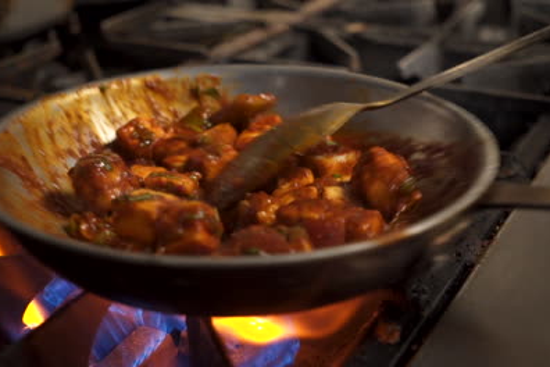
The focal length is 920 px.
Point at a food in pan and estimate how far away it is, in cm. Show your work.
Position in the image: (265, 218)
Opposite edges: (71, 180), (418, 191)
Size in pixels = √((418 - 71)² + (191 - 180)²) = 347 px
True size ≈ 20.2 cm
Distance from the camera = focal length · true size / size in pixels = 920 · 20.2 / 347 = 53.6 cm
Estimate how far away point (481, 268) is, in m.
0.533
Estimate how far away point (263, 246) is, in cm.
45.0
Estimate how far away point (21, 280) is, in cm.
53.8
